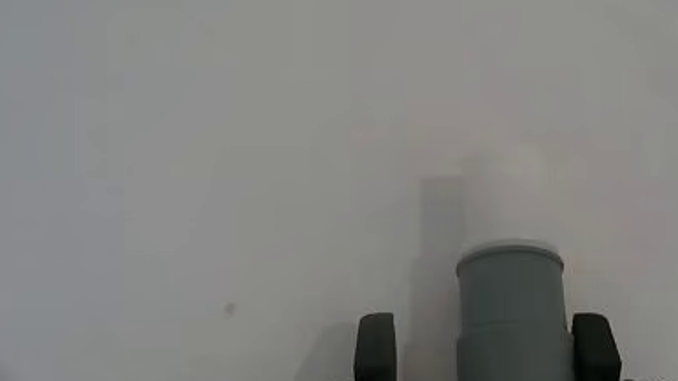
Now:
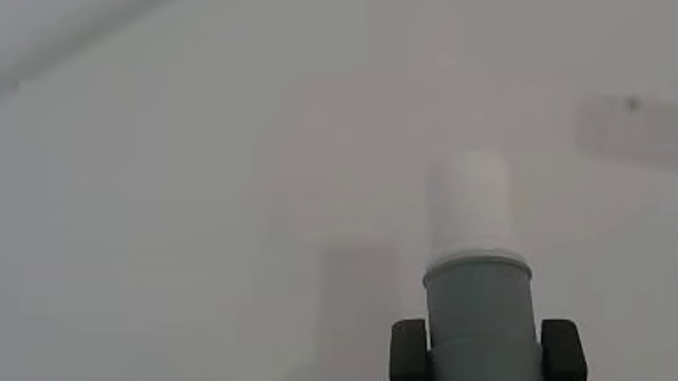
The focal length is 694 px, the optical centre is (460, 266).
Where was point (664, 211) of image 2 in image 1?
[658, 107]
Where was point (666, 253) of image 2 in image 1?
[658, 151]
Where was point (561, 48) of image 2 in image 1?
out of view
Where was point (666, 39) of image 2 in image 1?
out of view
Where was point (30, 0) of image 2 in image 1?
out of view
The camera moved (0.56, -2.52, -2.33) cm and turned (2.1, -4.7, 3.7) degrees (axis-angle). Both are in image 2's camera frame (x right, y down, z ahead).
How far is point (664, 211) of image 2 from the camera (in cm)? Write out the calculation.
Match in image 1: (658, 107)
Lens distortion: small
With the camera's turn undone = (658, 107) rotated by (-2.1, 4.7, -3.7) degrees = (709, 115)
Shift in y = 115 − 211 = -96 px
Pixels from centre = 115 − 266 = -151 px
Depth = (focal length × move down − pixels from centre × move ahead) / shift = (694 × (-2.52) − (-151) × (-2.33)) / (-96) = (-1748.88 − 351.83) / (-96) = -2100.71 / (-96) = 21.9 cm
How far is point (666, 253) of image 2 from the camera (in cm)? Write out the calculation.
Match in image 1: (658, 151)
Lens distortion: small
With the camera's turn undone = (658, 151) rotated by (-2.1, 4.7, -3.7) degrees = (713, 160)
Shift in y = 160 − 253 = -93 px
Pixels from centre = 160 − 266 = -106 px
Depth = (focal length × move down − pixels from centre × move ahead) / shift = (694 × (-2.52) − (-106) × (-2.33)) / (-93) = (-1748.88 − 246.98) / (-93) = -1995.86 / (-93) = 21.5 cm
